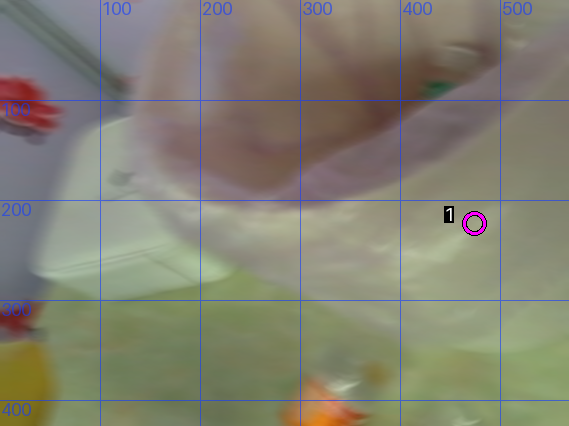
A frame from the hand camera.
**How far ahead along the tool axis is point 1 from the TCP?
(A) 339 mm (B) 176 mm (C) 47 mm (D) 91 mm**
(D)

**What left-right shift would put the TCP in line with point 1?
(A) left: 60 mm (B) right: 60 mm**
(B)

